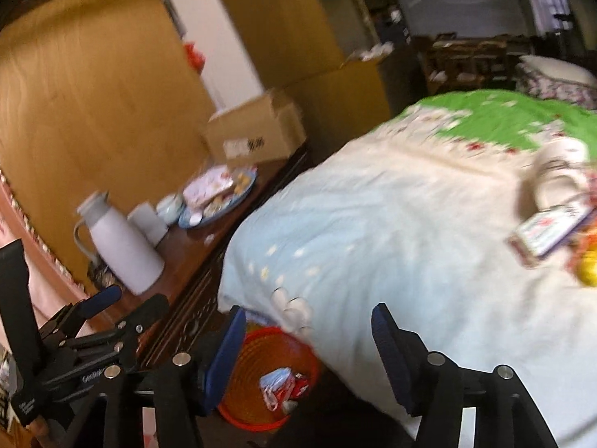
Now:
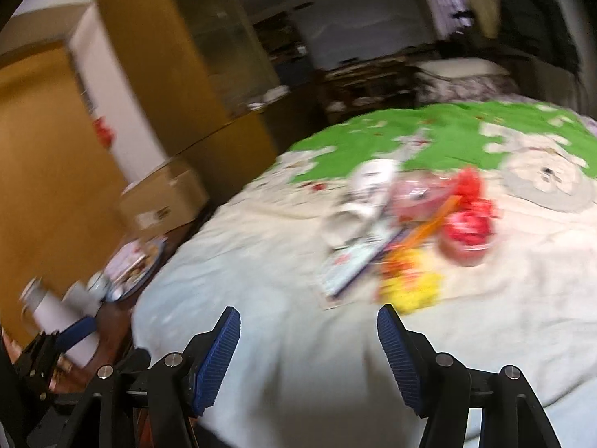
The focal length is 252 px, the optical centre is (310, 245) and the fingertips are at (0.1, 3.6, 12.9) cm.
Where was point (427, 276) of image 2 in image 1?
out of view
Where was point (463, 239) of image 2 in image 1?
out of view
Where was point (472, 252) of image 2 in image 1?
out of view
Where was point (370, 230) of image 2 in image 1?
[570, 201]
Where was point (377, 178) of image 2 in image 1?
[577, 155]
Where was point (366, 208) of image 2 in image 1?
[582, 179]
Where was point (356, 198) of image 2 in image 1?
[571, 168]
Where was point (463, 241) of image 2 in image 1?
out of view
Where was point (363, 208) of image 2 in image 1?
[580, 179]
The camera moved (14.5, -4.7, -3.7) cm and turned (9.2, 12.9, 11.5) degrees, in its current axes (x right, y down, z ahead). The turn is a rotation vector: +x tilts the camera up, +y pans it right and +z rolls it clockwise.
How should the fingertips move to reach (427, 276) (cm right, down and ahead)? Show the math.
Same point in image 1: out of view, so can't triangulate
Depth ≈ 18.4 cm
Right of the camera ≈ 9.4 cm
Down from the camera ≈ 2.5 cm
Offset = (right, down, depth) - fingertips = (9.4, 2.5, 18.4) - (0.1, 3.6, 12.9) = (9.3, -1.1, 5.5) cm
Between the fingers? no
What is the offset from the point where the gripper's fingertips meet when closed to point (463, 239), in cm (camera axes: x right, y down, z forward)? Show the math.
Same point in image 1: out of view, so can't triangulate
Depth ≈ 19.7 cm
Right of the camera ≈ 13.9 cm
Down from the camera ≈ -0.5 cm
Offset = (right, down, depth) - fingertips = (13.9, -0.5, 19.7) - (0.1, 3.6, 12.9) = (13.8, -4.1, 6.8) cm
Between the fingers? no
